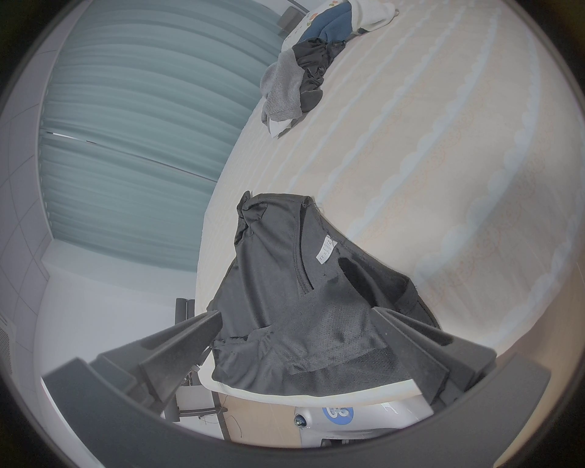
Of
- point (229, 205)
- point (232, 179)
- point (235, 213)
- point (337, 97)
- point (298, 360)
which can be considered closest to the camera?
point (298, 360)

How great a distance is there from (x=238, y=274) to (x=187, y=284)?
8.246 ft

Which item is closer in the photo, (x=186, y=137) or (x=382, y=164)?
(x=382, y=164)

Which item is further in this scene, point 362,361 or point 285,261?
point 285,261

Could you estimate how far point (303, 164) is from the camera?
267 mm

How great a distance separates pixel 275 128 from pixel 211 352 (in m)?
0.773

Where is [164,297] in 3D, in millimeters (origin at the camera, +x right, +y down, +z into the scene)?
(-1900, 945, 1869)

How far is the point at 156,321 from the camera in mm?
1612

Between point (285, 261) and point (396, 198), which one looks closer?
point (396, 198)

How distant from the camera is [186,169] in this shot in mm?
1336

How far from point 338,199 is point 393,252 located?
0.306ft

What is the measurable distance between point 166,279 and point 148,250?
1.817 feet

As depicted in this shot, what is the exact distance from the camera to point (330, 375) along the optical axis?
0.129m

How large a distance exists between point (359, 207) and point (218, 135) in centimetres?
157.6

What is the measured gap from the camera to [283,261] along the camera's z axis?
24.3 cm

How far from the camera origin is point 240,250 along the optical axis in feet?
1.180

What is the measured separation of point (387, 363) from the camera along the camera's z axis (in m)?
0.095

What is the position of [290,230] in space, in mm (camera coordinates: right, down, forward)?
(-3, -5, 245)

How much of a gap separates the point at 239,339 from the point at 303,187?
13.59 inches

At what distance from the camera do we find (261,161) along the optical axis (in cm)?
44.7

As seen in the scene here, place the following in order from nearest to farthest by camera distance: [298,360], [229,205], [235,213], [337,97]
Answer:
[298,360]
[337,97]
[235,213]
[229,205]

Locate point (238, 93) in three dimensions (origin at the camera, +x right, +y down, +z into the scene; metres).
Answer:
(-0.466, -1.207, 1.041)

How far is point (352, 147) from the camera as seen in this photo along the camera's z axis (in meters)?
0.188
